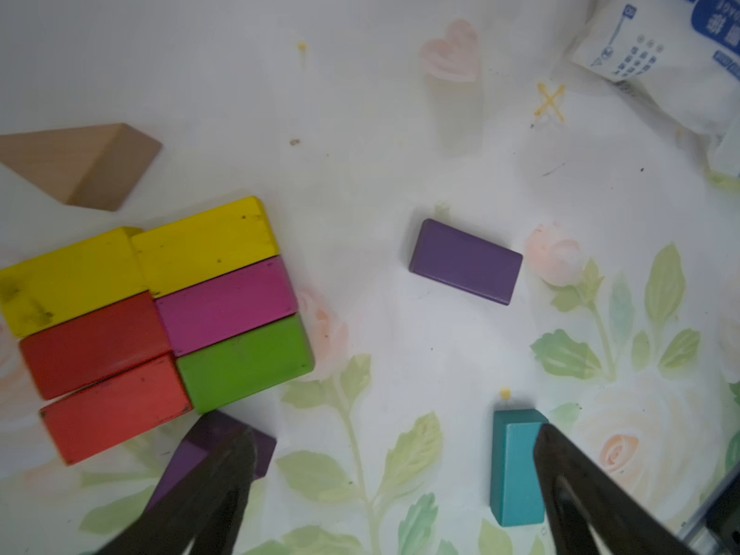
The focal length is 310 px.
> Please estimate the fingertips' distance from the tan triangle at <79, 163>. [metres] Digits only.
0.169
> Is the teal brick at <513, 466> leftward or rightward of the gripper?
right
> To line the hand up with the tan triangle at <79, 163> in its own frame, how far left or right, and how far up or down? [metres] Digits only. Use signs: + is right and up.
-0.137, 0.065
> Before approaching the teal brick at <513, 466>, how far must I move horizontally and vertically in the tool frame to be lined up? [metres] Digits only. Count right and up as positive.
0.070, -0.097
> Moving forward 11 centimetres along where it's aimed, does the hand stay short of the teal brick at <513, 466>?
no
